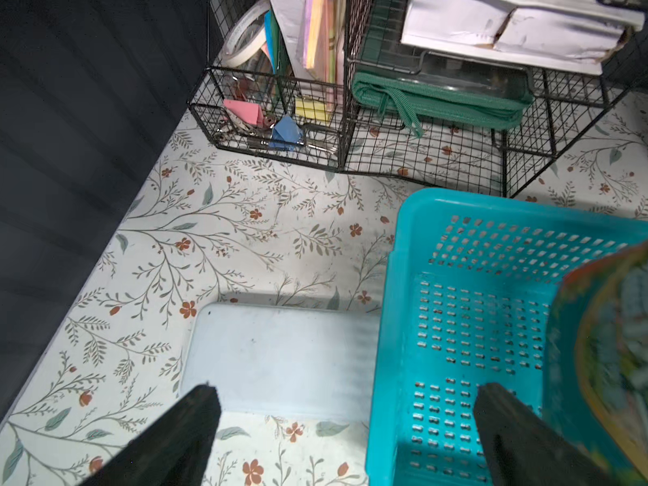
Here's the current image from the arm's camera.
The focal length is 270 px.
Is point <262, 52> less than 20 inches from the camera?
Yes
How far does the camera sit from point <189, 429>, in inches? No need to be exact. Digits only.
3
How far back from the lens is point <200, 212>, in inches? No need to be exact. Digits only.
14
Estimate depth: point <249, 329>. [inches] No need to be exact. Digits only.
11
